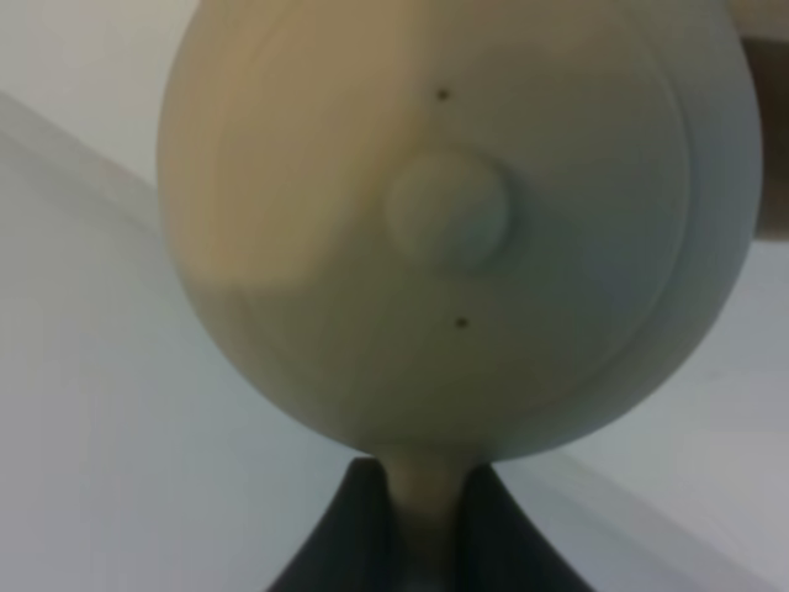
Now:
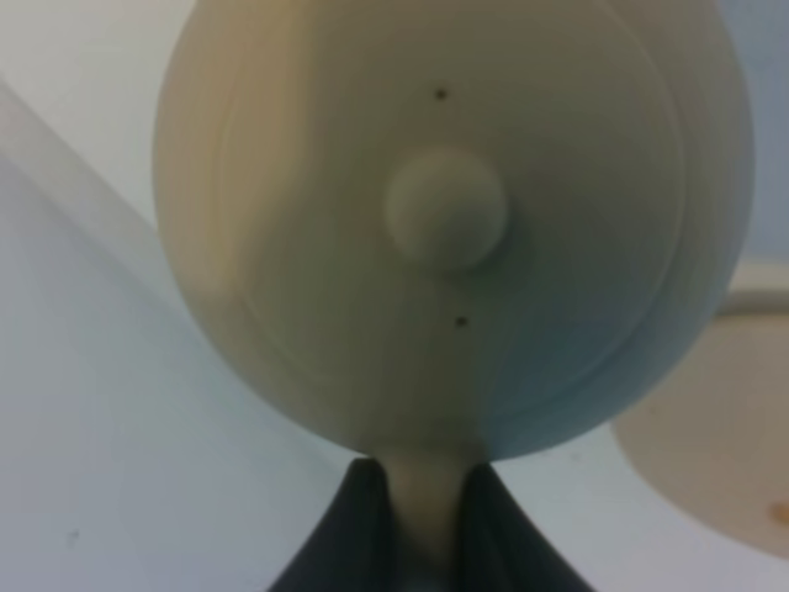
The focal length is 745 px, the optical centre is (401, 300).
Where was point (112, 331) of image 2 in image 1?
hidden
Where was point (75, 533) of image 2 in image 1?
out of view
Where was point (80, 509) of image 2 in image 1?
out of view
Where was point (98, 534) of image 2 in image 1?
out of view
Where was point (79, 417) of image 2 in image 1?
hidden
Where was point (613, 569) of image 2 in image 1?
out of view
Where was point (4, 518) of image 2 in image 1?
out of view
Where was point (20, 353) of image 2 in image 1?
hidden
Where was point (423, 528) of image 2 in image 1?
moved
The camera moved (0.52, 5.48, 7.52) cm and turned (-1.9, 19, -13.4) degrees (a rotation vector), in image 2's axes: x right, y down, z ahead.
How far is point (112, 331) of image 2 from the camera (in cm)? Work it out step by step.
Same point in image 1: hidden, so can't triangulate
Estimated depth ≈ 31.1 cm
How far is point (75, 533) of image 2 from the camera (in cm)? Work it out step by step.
Same point in image 1: out of view, so can't triangulate
Estimated depth ≈ 31.9 cm
